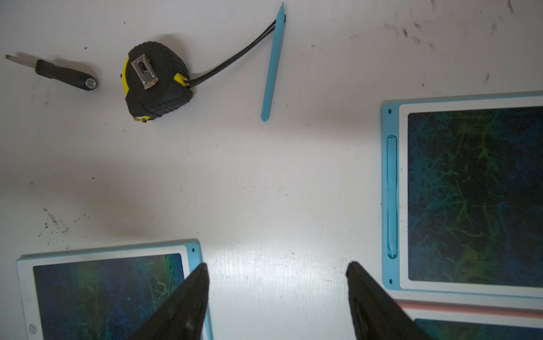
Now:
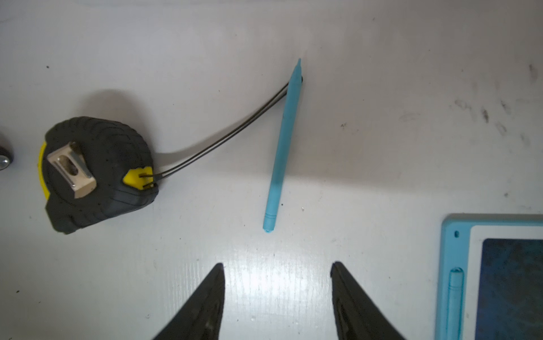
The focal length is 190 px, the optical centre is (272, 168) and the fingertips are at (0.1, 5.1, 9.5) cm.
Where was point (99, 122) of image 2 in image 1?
[161, 43]
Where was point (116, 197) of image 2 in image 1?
[169, 88]
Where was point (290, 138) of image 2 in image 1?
[277, 54]
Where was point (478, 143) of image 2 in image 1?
[401, 51]
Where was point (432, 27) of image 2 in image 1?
out of view
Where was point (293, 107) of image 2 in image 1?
[279, 35]
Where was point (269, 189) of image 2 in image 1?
[265, 92]
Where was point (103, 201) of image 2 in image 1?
[161, 89]
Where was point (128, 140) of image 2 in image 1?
[176, 56]
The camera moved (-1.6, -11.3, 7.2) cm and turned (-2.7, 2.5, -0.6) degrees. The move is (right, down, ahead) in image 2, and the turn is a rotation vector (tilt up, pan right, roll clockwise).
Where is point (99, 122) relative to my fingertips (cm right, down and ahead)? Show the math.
Same point in image 1: (161, 43)
Lens distortion: small, but non-square pixels can throw off triangulation
Depth ≈ 12.9 cm
Right of the camera ≈ -11.8 cm
Down from the camera ≈ -2.9 cm
From the fingertips = (right, down, depth) - fingertips = (-11.8, -2.9, 12.9) - (0.1, 5.1, 9.5) = (-11.9, -8.0, 3.4) cm
Between the fingers? no
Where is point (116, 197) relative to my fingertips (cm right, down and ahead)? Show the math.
Same point in image 1: (169, 88)
Lens distortion: small, but non-square pixels can throw off triangulation
Depth ≈ 13.0 cm
Right of the camera ≈ -10.7 cm
Down from the camera ≈ 1.8 cm
From the fingertips = (right, down, depth) - fingertips = (-10.7, 1.8, 13.0) - (0.1, 5.1, 9.5) = (-10.8, -3.3, 3.5) cm
Between the fingers? no
